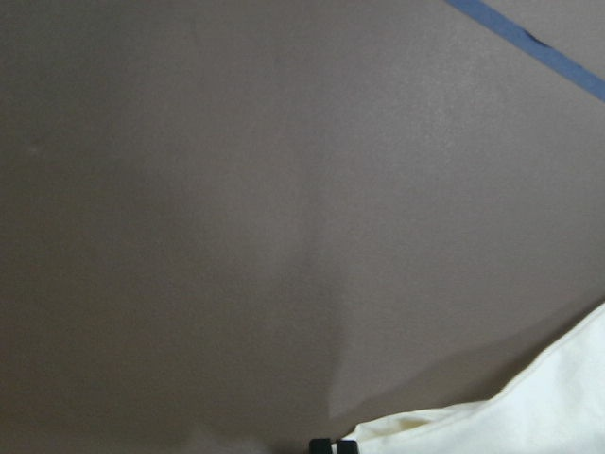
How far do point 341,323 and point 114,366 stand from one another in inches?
3.20

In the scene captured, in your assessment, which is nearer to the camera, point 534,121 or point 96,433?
point 96,433

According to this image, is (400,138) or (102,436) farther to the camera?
(400,138)

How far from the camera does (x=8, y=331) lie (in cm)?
14.0

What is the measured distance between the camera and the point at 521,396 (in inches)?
7.28

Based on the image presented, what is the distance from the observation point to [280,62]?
0.557 ft

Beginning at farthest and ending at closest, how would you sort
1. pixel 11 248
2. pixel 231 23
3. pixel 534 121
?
pixel 534 121, pixel 231 23, pixel 11 248

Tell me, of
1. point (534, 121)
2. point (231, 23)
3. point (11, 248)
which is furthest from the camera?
point (534, 121)

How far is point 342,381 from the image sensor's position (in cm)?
16.7

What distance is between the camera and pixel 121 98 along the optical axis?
155 mm

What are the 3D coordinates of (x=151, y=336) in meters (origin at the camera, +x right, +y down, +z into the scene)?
(-0.052, 0.037, 0.151)

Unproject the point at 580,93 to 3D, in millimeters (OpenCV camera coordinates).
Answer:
(132, -65, 208)

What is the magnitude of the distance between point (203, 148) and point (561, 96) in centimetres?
16.6

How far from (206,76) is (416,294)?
11.7 centimetres

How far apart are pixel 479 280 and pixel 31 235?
0.170m

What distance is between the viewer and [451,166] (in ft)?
0.613

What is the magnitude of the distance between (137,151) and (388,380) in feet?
0.416

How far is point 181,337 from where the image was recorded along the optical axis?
153 millimetres

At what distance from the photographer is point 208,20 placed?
163 mm

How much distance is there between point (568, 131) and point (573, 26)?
0.053 metres

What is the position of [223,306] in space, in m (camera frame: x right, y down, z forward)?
(-0.028, 0.028, 0.158)

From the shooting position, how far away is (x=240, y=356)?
0.158m

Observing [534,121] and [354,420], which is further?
[534,121]
